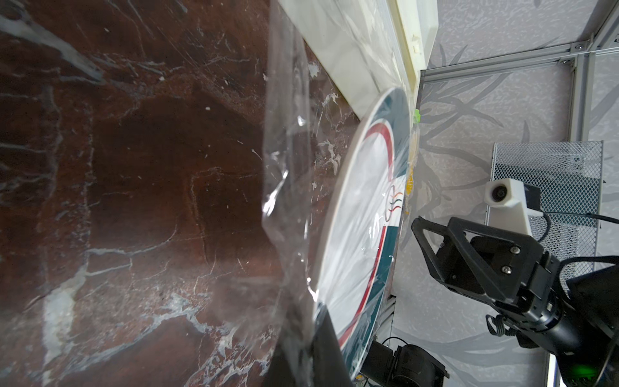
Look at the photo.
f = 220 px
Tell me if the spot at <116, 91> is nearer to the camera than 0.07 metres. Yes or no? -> No
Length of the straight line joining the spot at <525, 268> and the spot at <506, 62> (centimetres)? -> Roughly 73.3 centimetres in a straight line.
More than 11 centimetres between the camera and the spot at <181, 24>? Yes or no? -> Yes
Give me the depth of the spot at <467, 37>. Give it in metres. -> Maybe 0.622 metres.
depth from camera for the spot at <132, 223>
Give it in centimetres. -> Around 12.8 centimetres.
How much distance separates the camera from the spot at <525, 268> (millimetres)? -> Around 203 millimetres.
